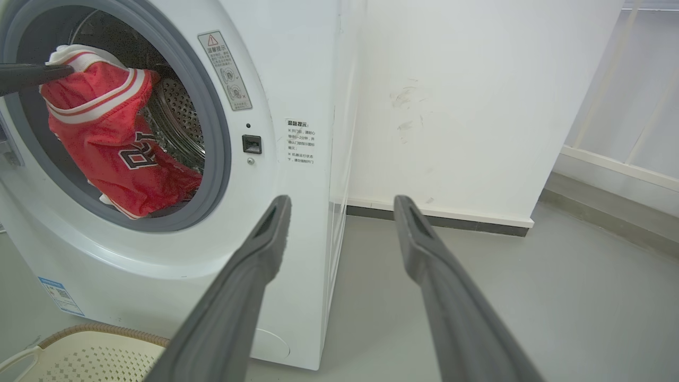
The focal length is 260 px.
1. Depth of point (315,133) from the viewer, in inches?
11.0 inches
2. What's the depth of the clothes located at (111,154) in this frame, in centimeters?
30.9 centimeters
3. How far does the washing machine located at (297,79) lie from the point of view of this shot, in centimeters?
25.5 centimeters
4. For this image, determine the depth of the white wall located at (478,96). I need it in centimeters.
77.4 centimeters
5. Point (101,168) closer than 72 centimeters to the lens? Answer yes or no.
yes
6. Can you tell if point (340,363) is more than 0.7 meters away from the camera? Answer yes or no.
no
